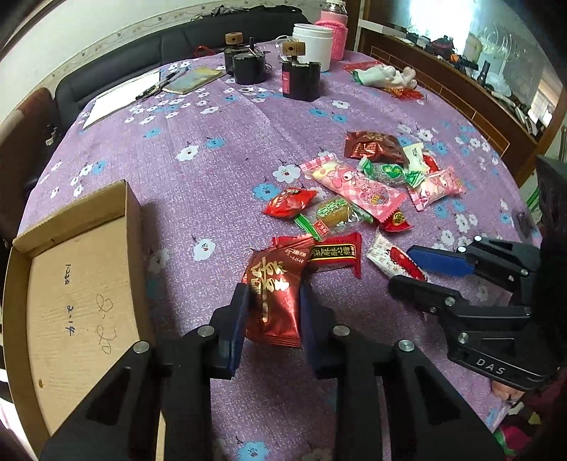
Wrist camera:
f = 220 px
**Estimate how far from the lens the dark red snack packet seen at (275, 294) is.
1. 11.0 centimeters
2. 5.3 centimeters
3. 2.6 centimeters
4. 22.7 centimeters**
1

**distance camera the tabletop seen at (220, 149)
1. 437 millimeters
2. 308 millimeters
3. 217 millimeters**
3

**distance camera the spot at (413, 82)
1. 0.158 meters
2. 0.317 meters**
2

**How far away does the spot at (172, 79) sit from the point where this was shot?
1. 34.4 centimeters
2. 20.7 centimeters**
1

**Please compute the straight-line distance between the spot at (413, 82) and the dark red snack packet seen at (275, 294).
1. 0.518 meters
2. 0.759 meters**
1

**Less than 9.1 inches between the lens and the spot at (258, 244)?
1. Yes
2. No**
1

